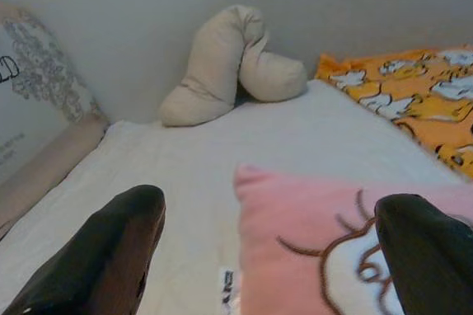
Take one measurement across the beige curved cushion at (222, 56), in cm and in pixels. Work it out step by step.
Physical span ≈ 27.0 cm
Opposite edges: (211, 17), (235, 100)
Apparent span = √((235 - 211)² + (100 - 17)²) = 86 px
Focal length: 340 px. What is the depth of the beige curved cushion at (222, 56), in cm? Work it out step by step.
Depth = focal length × physical span / apparent span = 340 × 27.0 / 86 = 106.7 cm
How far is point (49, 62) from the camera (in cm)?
110.3
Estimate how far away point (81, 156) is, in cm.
103.4
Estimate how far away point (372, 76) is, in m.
1.03
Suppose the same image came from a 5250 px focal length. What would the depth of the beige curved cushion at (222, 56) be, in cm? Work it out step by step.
Depth = focal length × physical span / apparent span = 5250 × 27.0 / 86 = 1648.3 cm
